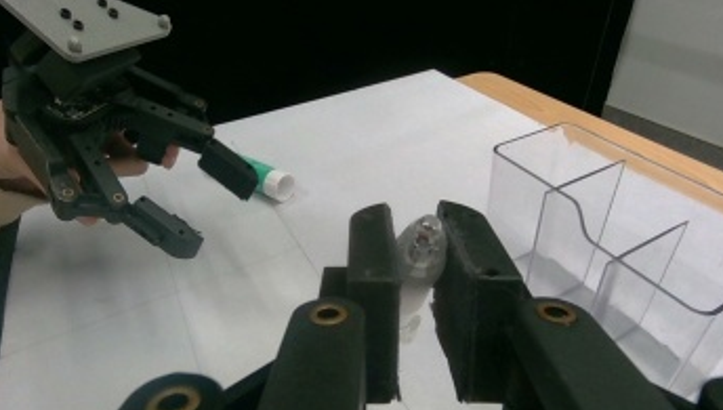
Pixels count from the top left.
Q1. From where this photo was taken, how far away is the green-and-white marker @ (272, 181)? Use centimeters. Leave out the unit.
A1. 39.1

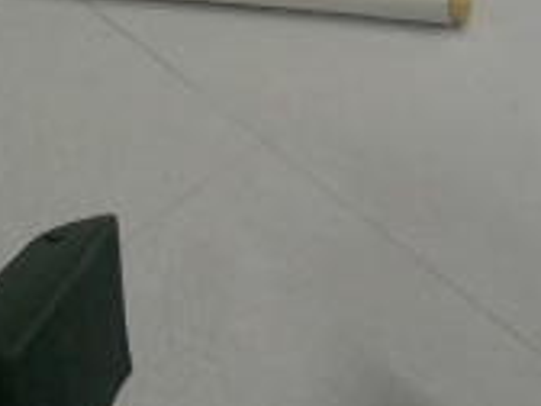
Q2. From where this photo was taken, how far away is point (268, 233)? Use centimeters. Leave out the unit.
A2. 16.1

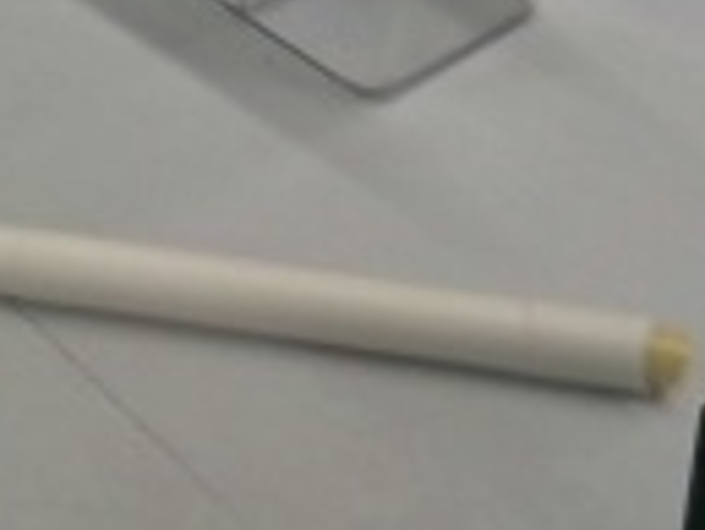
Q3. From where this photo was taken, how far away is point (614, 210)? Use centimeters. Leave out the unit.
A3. 24.9

